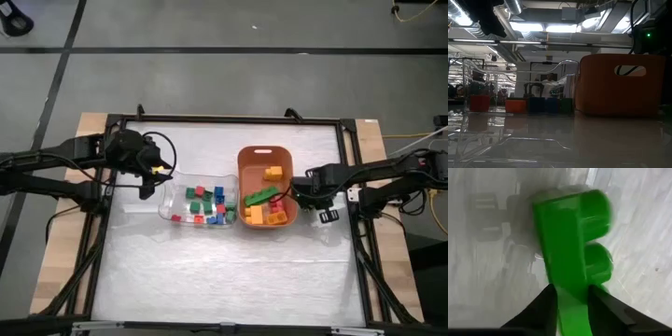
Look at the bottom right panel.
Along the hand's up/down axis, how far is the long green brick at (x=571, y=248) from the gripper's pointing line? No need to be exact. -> 0.03m up.
